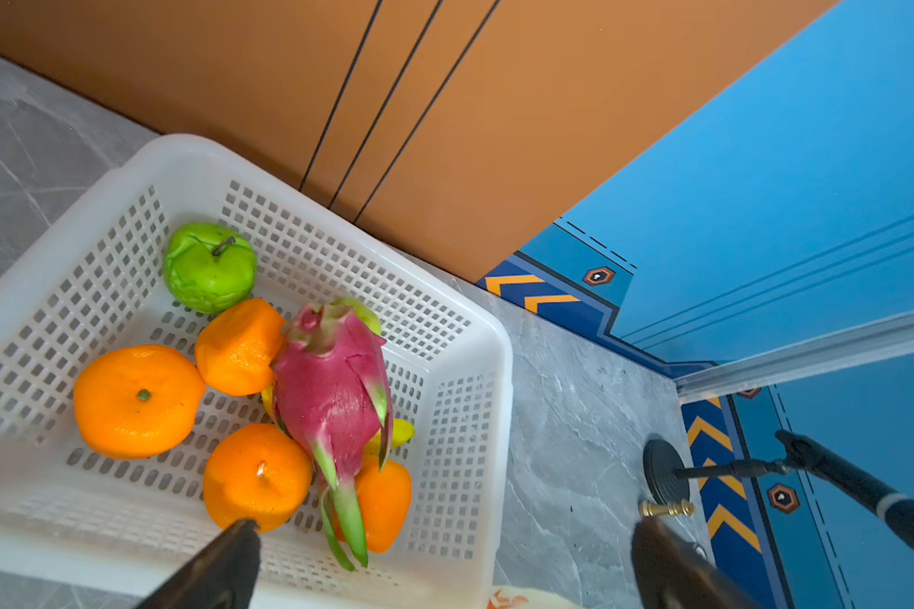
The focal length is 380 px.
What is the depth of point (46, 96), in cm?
33.2
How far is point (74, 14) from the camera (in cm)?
31.0
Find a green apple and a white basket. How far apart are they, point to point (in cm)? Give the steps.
Green apple: pixel (210, 273), depth ≈ 29.7 cm
White basket: pixel (499, 353), depth ≈ 40.3 cm
Offset across the image ≈ 24.8 cm
Depth offset = 40.3 − 29.7 = 10.6 cm
Straight-line distance = √(offset across the image² + depth offset²) = √(24.8² + 10.6²) = 27.0 cm
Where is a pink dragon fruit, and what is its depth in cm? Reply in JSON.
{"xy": [335, 389], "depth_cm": 27.0}
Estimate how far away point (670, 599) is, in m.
0.081
